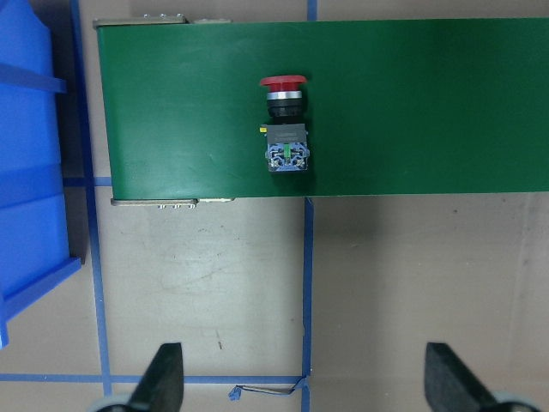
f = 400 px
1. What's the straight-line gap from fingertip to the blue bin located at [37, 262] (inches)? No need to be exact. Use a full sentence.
The gap between the jaw tips and the blue bin located at [37, 262] is about 13 inches.
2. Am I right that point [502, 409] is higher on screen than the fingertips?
No.
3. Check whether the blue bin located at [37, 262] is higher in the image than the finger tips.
Yes.
